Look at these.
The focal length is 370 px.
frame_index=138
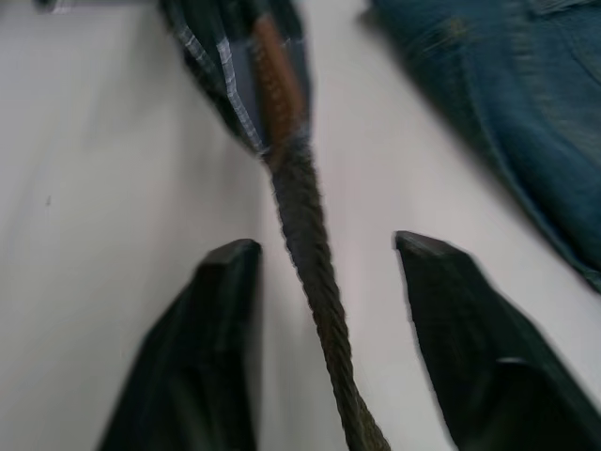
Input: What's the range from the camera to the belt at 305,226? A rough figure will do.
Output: About 84mm
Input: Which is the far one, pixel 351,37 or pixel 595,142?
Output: Pixel 351,37
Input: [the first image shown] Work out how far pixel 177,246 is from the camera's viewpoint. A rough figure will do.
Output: About 161mm
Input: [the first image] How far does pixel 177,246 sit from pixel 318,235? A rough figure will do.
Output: About 96mm
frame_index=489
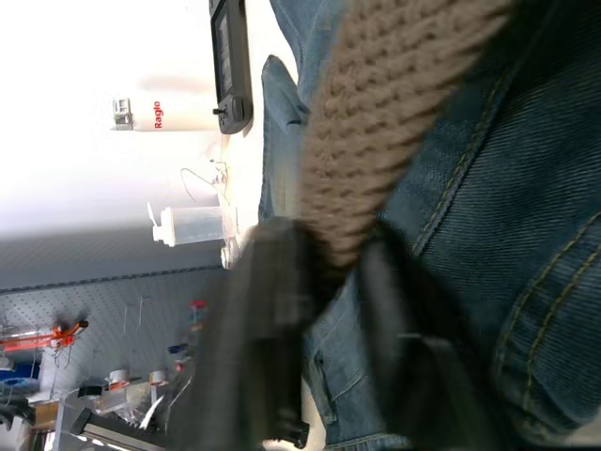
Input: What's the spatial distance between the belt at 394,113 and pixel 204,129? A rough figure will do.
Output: About 671mm
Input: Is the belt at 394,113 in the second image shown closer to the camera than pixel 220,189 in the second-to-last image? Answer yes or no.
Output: Yes
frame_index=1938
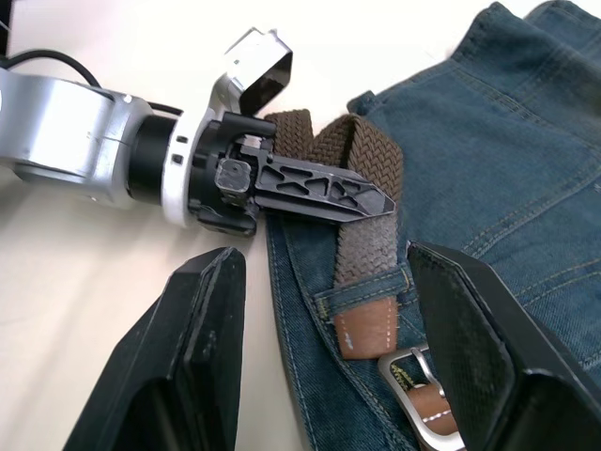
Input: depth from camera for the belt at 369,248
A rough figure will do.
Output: About 190mm
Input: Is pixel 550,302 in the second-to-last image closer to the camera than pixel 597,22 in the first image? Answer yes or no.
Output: Yes
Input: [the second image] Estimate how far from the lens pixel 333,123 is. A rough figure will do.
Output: About 70mm
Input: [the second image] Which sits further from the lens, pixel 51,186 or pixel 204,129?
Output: Pixel 51,186
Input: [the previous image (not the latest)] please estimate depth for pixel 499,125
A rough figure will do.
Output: About 104mm
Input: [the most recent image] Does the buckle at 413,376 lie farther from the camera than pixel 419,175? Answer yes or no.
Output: No
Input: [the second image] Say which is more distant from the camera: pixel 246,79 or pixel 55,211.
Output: Pixel 55,211
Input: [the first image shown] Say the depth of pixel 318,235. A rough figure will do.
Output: About 85mm
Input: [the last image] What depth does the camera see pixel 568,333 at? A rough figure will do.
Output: About 171mm
